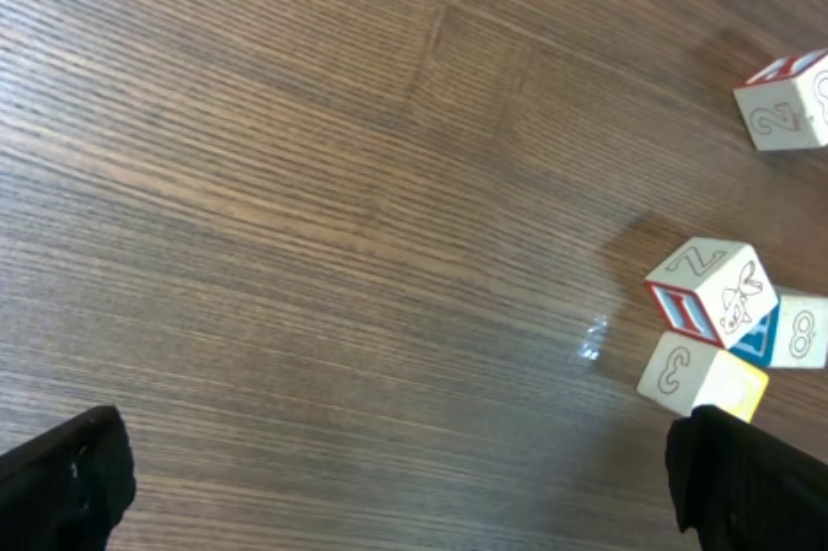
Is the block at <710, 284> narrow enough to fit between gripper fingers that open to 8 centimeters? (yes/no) Yes
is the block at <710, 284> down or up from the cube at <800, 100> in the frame Down
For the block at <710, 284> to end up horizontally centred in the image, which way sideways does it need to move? Left
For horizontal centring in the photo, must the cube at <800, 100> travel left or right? Left
